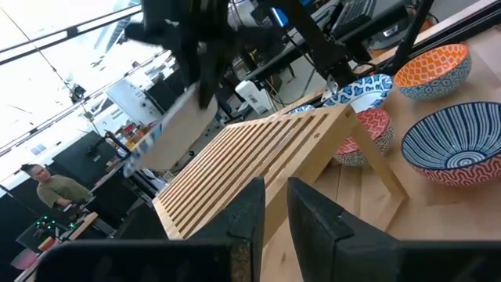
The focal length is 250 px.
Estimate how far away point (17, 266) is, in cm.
236.0
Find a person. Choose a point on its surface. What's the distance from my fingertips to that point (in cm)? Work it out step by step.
Where the fingertips would meet: at (276, 188), depth ≈ 11.0 cm
Person: at (47, 188), depth ≈ 283.3 cm
Ahead = object depth - fingertip depth = 283.3 - 11.0 = 272.3 cm
Right of the fingertips ≈ -233.2 cm
Down from the fingertips ≈ 48.4 cm
Distance = sqrt(ahead^2 + right^2 + down^2) = sqrt(272.3^2 + (-233.2)^2 + 48.4^2) = 361.8 cm
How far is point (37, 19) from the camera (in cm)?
265.8
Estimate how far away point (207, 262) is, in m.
0.035
